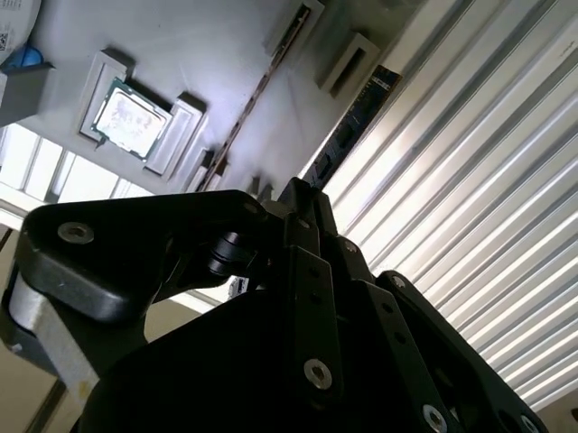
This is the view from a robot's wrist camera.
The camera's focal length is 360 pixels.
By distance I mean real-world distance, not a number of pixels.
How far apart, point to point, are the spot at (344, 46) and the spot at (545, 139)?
~0.155 meters
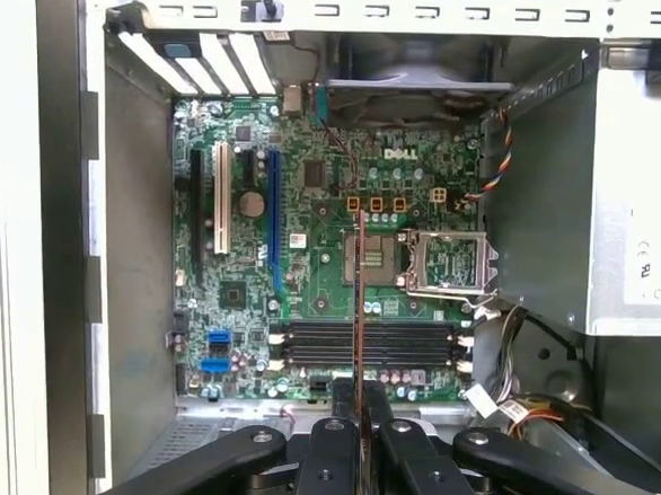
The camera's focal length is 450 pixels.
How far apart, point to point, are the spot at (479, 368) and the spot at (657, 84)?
~0.241 meters
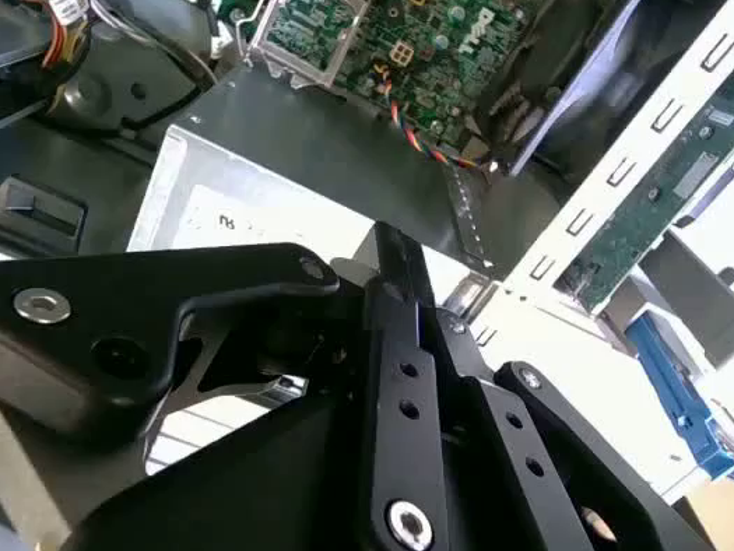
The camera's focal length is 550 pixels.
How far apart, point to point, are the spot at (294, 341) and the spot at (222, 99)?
~0.169 meters
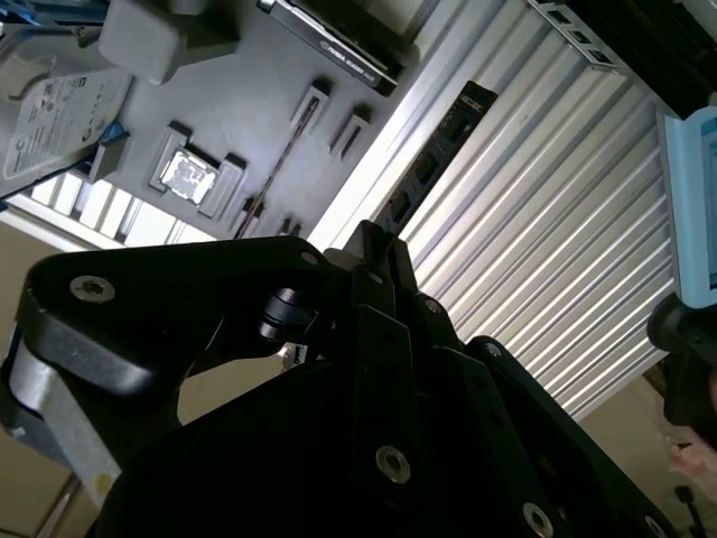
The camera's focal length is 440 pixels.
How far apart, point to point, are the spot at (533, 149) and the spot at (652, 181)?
~0.111 meters
